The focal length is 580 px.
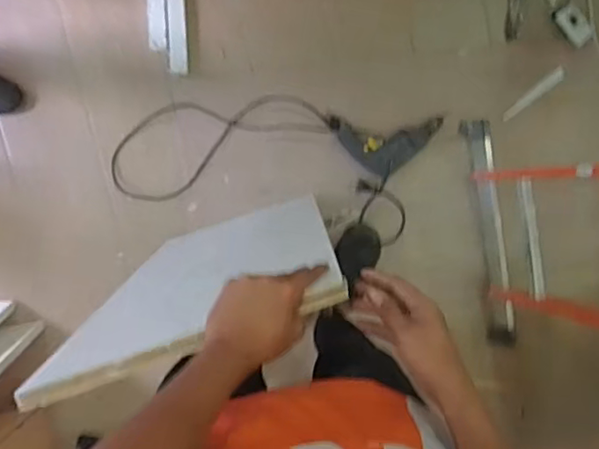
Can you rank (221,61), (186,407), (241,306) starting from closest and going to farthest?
(186,407), (241,306), (221,61)

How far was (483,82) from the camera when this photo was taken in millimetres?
1433

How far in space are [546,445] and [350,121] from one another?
1.008m

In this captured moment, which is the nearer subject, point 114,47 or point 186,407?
point 186,407

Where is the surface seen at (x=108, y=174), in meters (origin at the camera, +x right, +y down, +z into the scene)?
(-0.455, -0.122, 1.484)

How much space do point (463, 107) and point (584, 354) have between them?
27.92 inches

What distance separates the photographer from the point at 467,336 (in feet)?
4.855

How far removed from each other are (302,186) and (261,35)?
1.235 ft

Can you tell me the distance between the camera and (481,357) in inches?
58.62

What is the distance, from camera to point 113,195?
1.492 meters

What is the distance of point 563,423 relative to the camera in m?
1.458

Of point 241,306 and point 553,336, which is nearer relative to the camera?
point 241,306

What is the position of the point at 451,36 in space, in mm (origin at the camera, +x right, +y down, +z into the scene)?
(393, -482, 1442)

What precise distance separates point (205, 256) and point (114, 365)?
0.658 meters

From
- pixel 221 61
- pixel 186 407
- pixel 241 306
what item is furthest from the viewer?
pixel 221 61

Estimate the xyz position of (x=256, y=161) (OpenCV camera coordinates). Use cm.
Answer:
(-9.9, -15.7, 146.2)

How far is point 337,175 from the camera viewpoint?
144.6cm

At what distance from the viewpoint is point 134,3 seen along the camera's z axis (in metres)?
1.433

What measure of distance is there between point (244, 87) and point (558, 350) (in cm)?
105.5

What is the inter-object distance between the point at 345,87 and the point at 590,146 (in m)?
0.623

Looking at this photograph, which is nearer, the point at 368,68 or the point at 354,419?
the point at 354,419

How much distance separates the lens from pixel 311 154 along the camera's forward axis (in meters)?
1.447

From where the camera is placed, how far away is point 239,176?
4.822 feet
